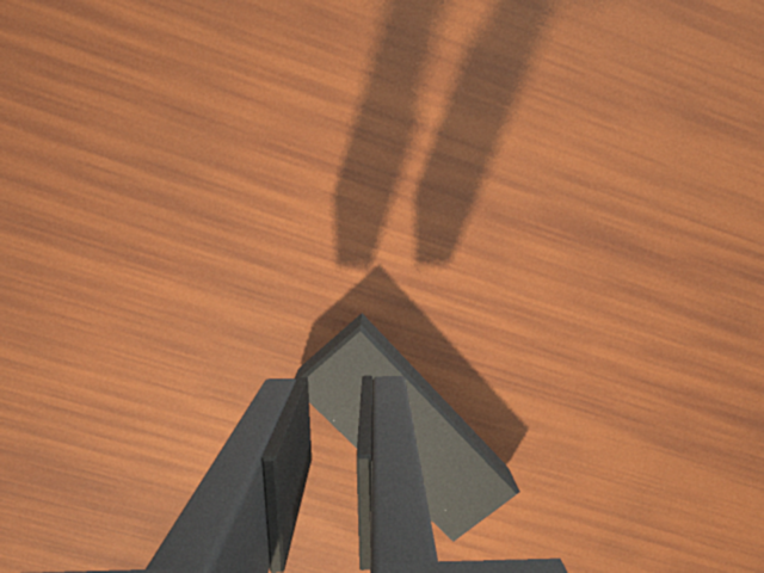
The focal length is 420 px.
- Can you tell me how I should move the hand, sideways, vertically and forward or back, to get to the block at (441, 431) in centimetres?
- 2.9 centimeters to the right, 1.6 centimeters down and 2.1 centimeters forward
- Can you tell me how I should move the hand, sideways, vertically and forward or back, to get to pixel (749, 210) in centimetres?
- 12.3 centimeters to the right, 4.9 centimeters up and 3.4 centimeters forward
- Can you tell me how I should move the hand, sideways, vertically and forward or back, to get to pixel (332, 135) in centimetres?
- 0.3 centimeters to the left, 7.0 centimeters up and 3.3 centimeters forward
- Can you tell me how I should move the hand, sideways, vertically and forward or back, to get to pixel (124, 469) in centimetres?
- 7.6 centimeters to the left, 3.8 centimeters down and 3.6 centimeters forward
